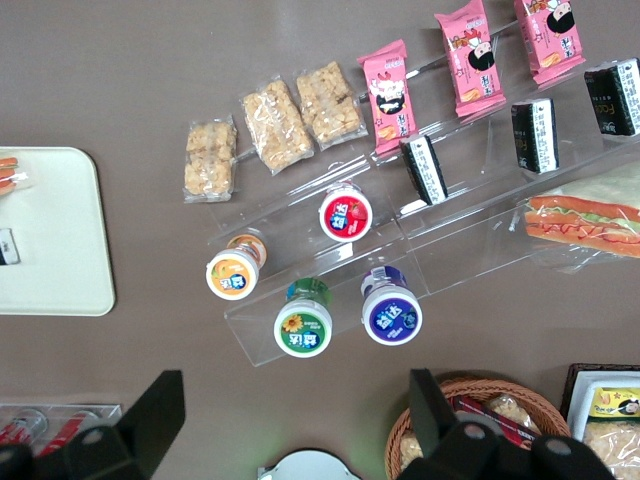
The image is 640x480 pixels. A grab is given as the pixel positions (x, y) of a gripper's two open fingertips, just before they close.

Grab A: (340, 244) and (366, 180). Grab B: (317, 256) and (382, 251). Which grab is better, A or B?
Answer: A

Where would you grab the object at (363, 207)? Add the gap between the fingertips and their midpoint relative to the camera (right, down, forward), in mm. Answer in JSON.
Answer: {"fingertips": [[312, 214], [379, 208]], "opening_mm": 74, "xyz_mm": [24, -33, 427]}

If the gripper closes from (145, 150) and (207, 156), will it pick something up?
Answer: No

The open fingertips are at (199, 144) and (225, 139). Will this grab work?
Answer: No

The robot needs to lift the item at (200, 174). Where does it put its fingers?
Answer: [[182, 161], [242, 160]]

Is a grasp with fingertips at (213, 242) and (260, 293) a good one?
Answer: Yes

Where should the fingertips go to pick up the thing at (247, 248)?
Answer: [[211, 248], [264, 286]]

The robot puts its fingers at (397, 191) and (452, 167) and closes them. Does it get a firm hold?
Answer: Yes

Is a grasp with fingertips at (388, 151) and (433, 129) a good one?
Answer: Yes

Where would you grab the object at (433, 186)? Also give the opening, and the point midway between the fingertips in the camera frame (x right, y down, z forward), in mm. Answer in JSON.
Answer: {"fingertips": [[400, 177], [442, 160]], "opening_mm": 51, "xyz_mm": [110, -81, 437]}

